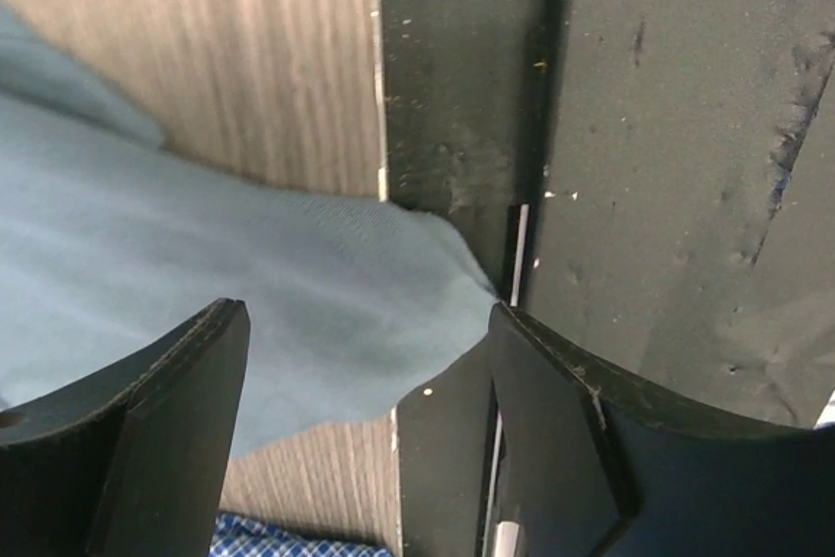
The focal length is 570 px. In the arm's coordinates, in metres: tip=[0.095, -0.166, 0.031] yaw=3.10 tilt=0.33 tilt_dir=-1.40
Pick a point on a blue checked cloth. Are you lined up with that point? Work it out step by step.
Blue checked cloth: at (254, 556)
Spot straight below the gripper: (373, 266)
Error right in the picture: about -0.048 m
Error up in the picture: about -0.133 m
Picture right, in the arm's axes = (cos(yaw), sin(yaw)) = (cos(3.10), sin(3.10)) = (-0.999, 0.042)
Picture up, in the arm's axes = (-sin(yaw), cos(yaw)) = (-0.042, -0.999)
Move = error right * picture right + error up * picture up = -0.048 * (-0.999, 0.042) + (-0.133) * (-0.042, -0.999) = (0.054, 0.131) m
Target = tip + move = (0.095, -0.166) + (0.054, 0.131) = (0.149, -0.035) m
Distance to move = sqrt(0.054^2 + 0.131^2) = 0.142 m
Lined up (within 0.02 m)? 0.142 >= 0.02, so no
